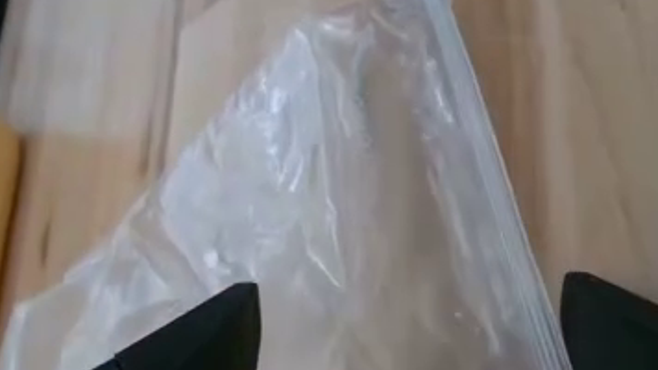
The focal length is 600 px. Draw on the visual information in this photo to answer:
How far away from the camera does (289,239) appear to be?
188 mm

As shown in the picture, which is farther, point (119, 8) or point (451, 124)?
point (119, 8)

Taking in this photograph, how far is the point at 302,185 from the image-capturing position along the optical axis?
0.189 meters

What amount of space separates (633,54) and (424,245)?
64 millimetres

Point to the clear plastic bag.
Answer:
(352, 239)

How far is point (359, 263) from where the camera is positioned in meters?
0.163

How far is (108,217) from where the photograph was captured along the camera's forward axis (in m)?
0.300

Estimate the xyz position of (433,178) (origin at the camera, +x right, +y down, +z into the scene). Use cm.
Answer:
(2.7, -0.2, 15.2)

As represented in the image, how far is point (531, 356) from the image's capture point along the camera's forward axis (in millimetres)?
121

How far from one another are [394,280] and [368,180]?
3.0cm

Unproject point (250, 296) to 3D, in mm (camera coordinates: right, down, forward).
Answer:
(-13, 19, 101)

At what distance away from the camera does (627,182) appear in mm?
117

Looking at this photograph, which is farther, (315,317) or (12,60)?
(12,60)

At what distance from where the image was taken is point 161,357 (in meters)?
0.073

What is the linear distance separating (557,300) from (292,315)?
0.083m

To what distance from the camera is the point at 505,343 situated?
4.95 inches

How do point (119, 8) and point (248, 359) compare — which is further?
point (119, 8)

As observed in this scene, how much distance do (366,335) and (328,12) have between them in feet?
0.359
